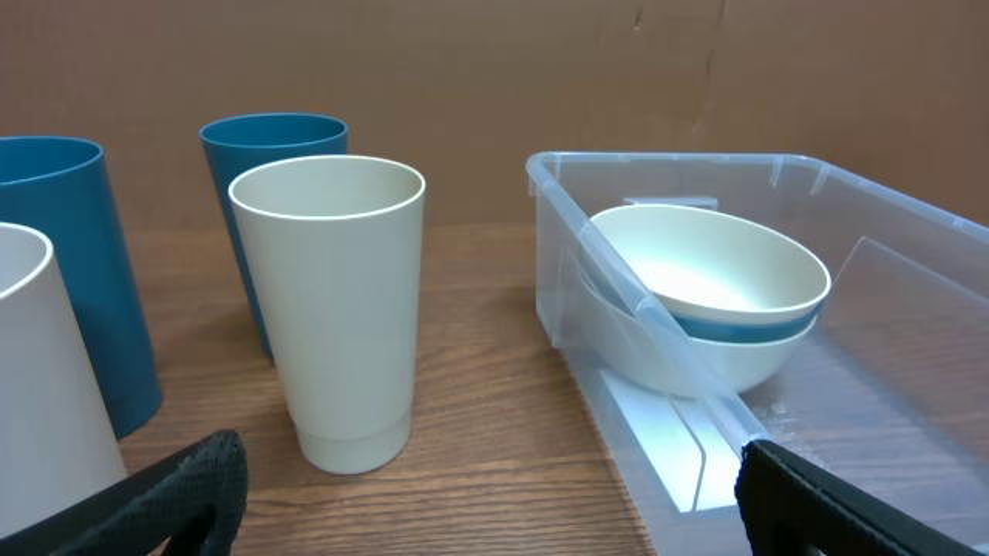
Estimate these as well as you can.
Input: how far do the fingers have to go forward to get to the blue cup at column 56, row 198
(Unit: mm) No need to be exact.
Output: Looks like 154 millimetres.
Input: what in-plane offset gets the end effector aligned with the blue cup at column 56, row 198 in the wrist cam view
(Unit: mm) No need to be exact.
Output: Correction is 205 millimetres to the left and 4 millimetres up.
Input: Quick check: fingertips to the white bowl at column 730, row 275, along the approach axis, how far, in mm? No need to be exact.
Output: 302 millimetres more.
Input: how far is the container at column 870, row 403 off the gripper centerline, left or right, in mm? No need to be exact.
Output: 277 millimetres to the right, approximately.
Input: Tell me whether the jaws would still fall short of the container at column 870, row 403 once pushed 320 millimetres along their axis. Reply YES or NO.
Output: NO.
Input: By how much, and which way, is the white bowl at column 730, row 275 off to the side of the gripper, in mm? No need to be exact.
Output: From here, 193 millimetres to the right.
